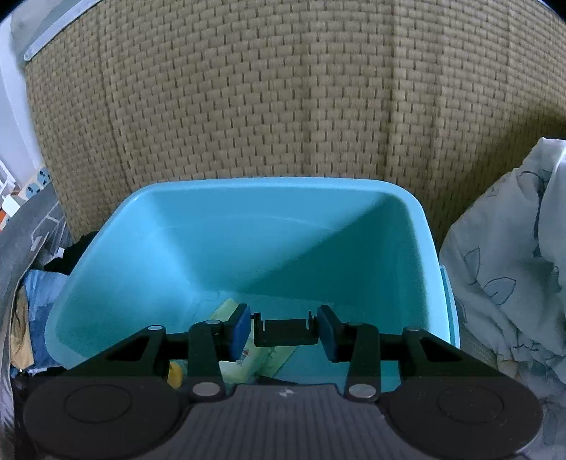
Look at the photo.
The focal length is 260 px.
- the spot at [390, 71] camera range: 20.4 cm
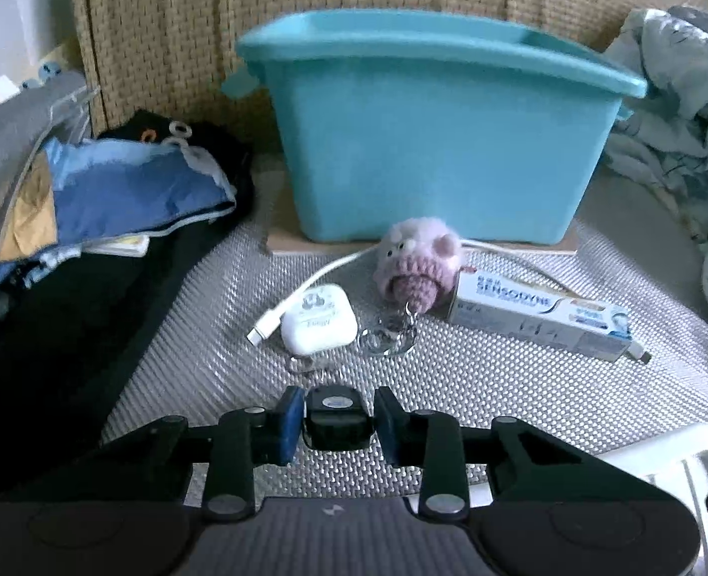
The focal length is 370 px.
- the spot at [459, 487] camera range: 6.4 cm
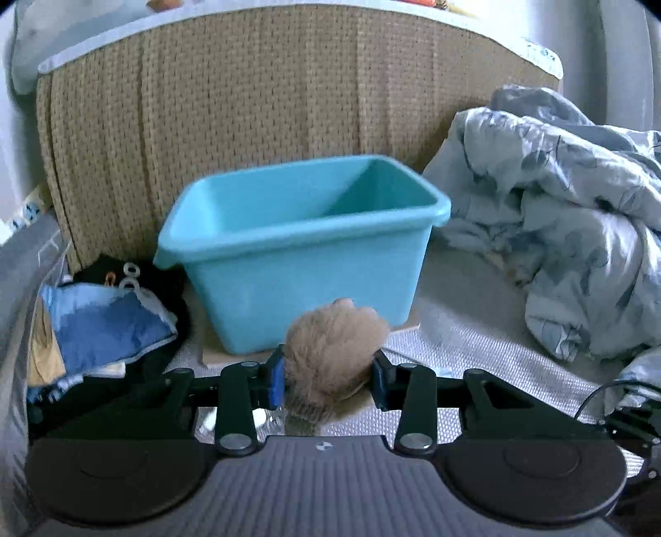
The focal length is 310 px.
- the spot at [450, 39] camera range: 41.9 cm
